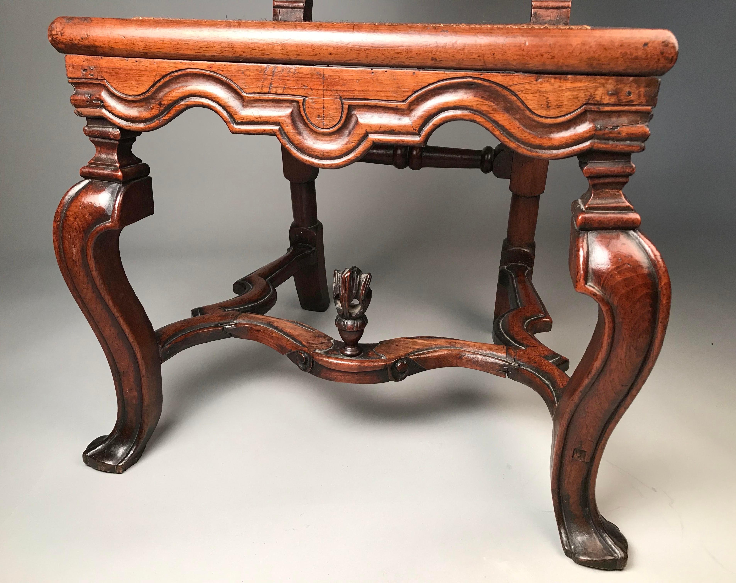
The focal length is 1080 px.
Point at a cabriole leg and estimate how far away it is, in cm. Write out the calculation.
Position in the image: (607, 354)
Edge pixels: (584, 562), (625, 157)
Size in pixels = √((625 - 584)² + (562 - 157)²) = 407 px
Real size ≈ 34.3 cm
Distance from the camera = focal length × real size / size in pixels = 1080 × 34.3 / 407 = 91.0 cm
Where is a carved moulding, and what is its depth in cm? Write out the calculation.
Position in the image: (383, 114)
Edge pixels: (74, 101), (648, 119)
Size in pixels = √((648 - 74)² + (119 - 101)²) = 574 px
Real size ≈ 48.4 cm
Distance from the camera = focal length × real size / size in pixels = 1080 × 48.4 / 574 = 91.1 cm
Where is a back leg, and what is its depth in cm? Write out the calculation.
Position in the image: (306, 233)
Edge pixels: (282, 146), (316, 311)
Size in pixels = √((316 - 282)² + (311 - 146)²) = 168 px
Real size ≈ 22.2 cm
Distance from the camera = focal length × real size / size in pixels = 1080 × 22.2 / 168 = 142.7 cm
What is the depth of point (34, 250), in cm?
163.0
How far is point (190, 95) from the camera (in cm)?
94.1
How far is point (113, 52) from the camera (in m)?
0.942
